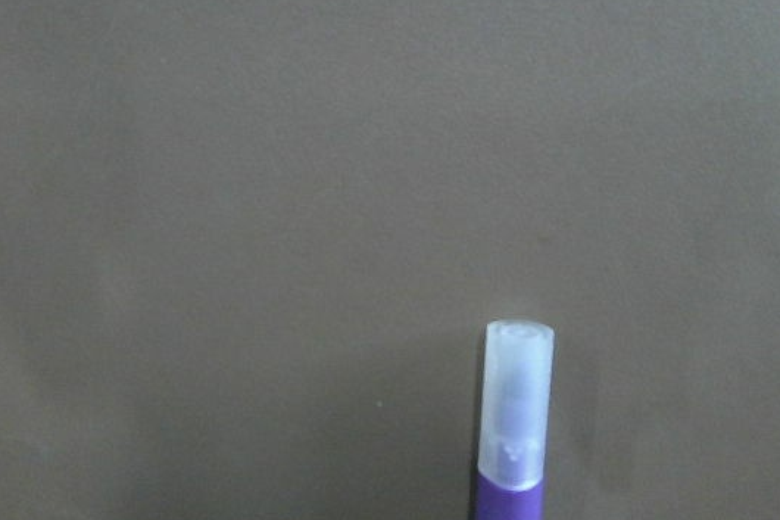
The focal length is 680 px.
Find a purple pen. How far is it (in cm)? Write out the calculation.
Position in the image: (518, 345)
Edges: (480, 432), (545, 437)
Size in the image = sqrt((545 - 480)**2 + (437 - 432)**2) = 65 px
Physical size ~ 1.5 cm
Depth = focal length * physical size / size in the image = 680 * 1.5 / 65 = 15.7 cm
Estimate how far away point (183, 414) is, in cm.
16.7
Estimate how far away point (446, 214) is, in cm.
16.2
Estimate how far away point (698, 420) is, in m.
0.17
